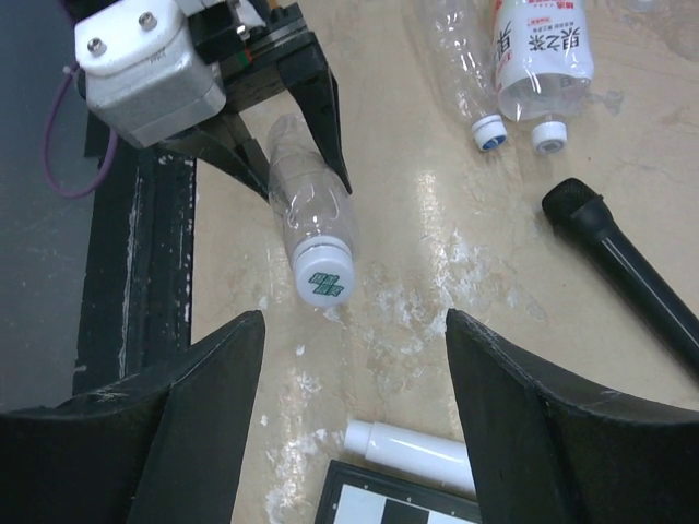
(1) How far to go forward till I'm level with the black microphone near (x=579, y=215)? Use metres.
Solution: 0.191m
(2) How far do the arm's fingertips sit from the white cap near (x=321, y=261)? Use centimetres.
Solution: 5.7cm
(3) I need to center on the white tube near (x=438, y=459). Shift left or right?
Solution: right
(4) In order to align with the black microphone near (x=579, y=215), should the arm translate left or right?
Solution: right
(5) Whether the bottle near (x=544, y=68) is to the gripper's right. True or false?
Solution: true
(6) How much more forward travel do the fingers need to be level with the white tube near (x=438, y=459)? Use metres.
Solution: 0.019m
